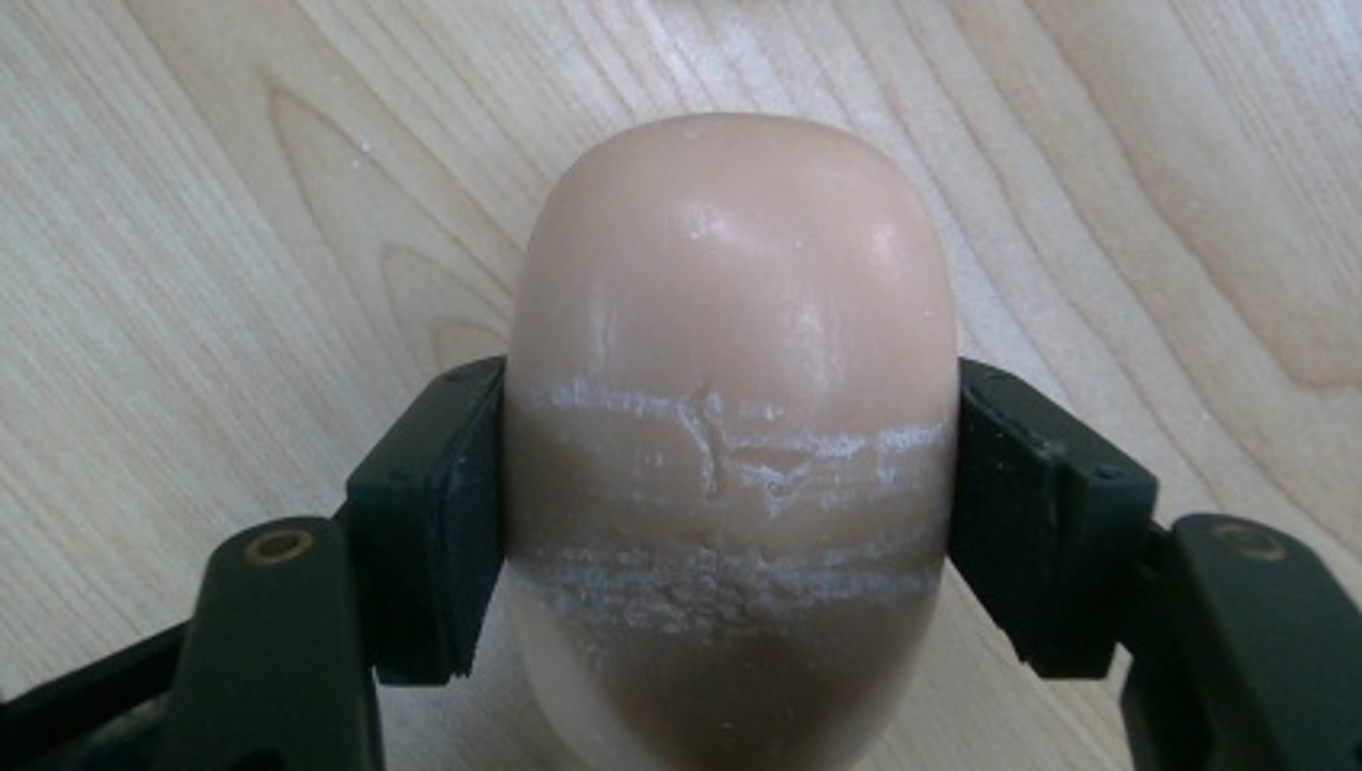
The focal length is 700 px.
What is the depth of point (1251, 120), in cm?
11.8
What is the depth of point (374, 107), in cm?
11.4
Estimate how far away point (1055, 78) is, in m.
0.117
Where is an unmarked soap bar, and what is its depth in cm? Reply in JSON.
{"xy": [730, 425], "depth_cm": 7.5}
